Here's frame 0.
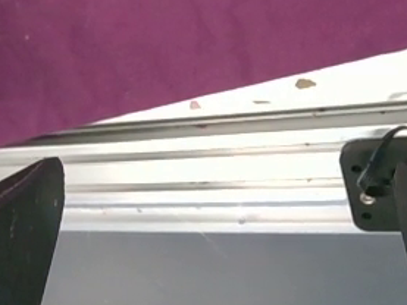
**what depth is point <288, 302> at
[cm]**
47.7

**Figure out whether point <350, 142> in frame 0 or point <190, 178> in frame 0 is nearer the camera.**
point <350, 142> in frame 0

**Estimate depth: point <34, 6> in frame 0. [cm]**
37.8

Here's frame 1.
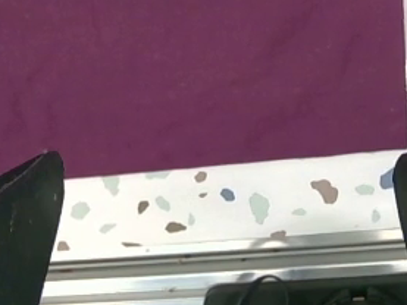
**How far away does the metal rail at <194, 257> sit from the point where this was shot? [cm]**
39.2

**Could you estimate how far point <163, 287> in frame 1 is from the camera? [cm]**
40.0

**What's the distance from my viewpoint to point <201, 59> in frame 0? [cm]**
36.2

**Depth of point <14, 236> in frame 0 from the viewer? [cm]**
11.9

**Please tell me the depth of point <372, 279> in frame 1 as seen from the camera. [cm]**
37.6

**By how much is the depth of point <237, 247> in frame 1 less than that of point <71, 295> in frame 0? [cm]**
19.5

